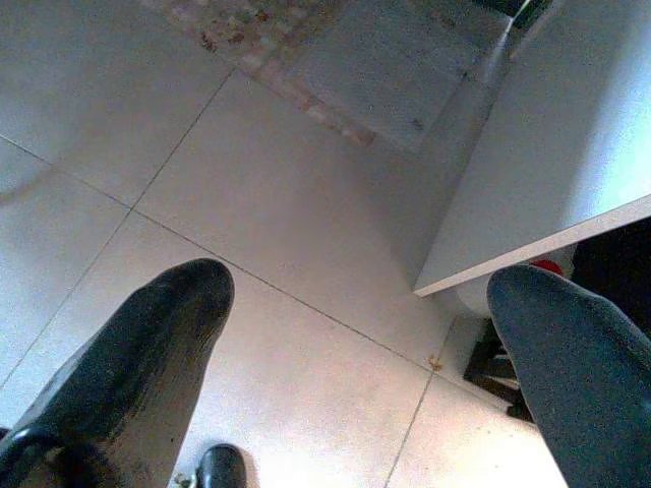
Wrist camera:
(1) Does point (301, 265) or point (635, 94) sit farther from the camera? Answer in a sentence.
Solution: Comparing point (635, 94) and point (301, 265), the more distant object is point (301, 265).
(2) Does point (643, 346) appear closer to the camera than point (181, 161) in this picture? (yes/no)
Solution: Yes.
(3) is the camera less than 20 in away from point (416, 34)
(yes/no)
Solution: No.
